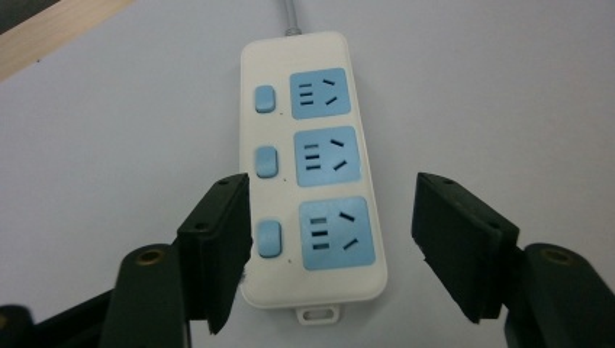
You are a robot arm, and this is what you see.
(1) Find a power strip. Give the pixel, then the depth in centimeters. Answer in JSON.
Solution: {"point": [312, 167], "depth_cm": 17.1}
(2) Is point x=401, y=286 set back farther from the camera than point x=340, y=15? Answer in JSON.
Solution: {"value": false}
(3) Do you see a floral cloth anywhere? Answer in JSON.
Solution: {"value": false}
(4) Give the depth of point x=390, y=319 relative to the camera. Report lengths in centimeters. Answer in JSON.
Solution: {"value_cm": 16.6}
